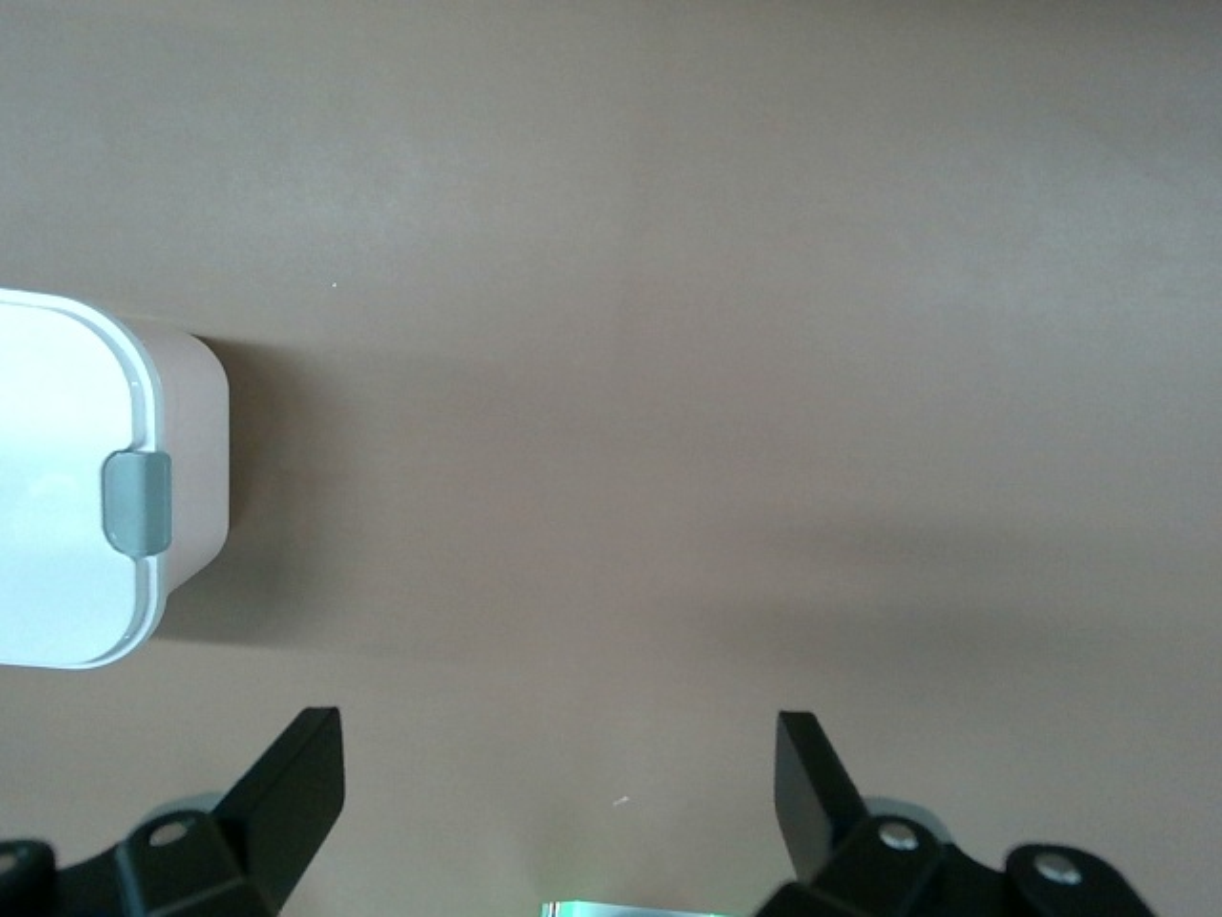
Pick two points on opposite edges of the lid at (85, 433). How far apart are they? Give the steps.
Real span ~ 22.0 cm
Edge pixels: (85, 306), (85, 665)
Span in the image = 665 - 306 = 359 px
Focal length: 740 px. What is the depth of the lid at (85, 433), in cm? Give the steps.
Distance from the camera = focal length * real span / span in the image = 740 * 22.0 / 359 = 45.3 cm
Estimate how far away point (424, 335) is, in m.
0.58
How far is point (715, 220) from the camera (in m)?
0.56
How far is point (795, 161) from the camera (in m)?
0.55
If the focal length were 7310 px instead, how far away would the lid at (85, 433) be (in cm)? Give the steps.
Distance from the camera = focal length * real span / span in the image = 7310 * 22.0 / 359 = 448.0 cm
